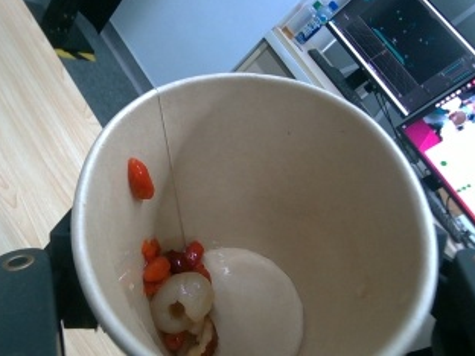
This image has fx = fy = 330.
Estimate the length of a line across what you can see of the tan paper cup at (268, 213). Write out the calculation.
Actual span ≈ 7.6 cm
Edge pixels: (73, 213), (428, 213)
Span in the image = 428 - 73 = 355 px
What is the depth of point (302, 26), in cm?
141.5
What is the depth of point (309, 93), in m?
0.093
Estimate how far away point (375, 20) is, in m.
1.525
